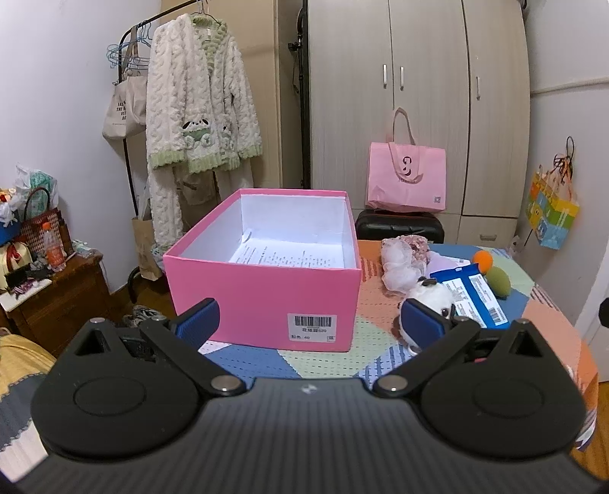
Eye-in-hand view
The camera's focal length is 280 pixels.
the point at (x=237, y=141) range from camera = 115.6 centimetres
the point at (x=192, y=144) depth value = 90.9 centimetres
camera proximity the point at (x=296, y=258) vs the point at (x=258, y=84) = The point at (x=296, y=258)
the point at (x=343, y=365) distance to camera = 27.8 centimetres
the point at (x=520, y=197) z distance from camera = 108.4 centimetres
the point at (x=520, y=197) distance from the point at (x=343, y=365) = 132.2 centimetres
